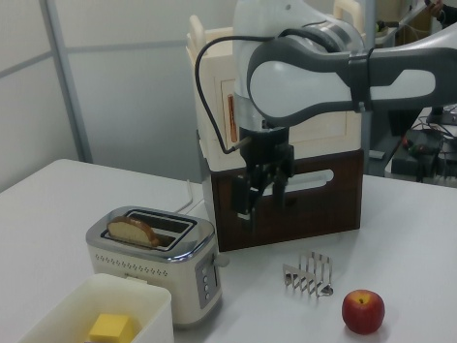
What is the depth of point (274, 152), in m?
0.86
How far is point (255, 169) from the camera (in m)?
0.88
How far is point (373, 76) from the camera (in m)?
0.63
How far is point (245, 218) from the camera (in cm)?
91.6
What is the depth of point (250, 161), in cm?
87.7
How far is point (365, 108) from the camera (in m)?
0.65
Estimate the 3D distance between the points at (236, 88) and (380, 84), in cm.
25.1
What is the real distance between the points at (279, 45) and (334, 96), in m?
0.09
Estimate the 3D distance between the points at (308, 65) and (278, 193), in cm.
34.7
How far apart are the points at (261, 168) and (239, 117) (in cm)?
8.7
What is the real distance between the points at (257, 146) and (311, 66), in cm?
21.6
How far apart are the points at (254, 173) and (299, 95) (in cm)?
22.4
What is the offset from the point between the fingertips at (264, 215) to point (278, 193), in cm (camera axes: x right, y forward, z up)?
2.4, 1.6, 3.8
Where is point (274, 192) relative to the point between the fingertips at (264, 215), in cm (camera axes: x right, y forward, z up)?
1.8, 2.0, 3.9
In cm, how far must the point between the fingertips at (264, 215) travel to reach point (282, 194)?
4.8
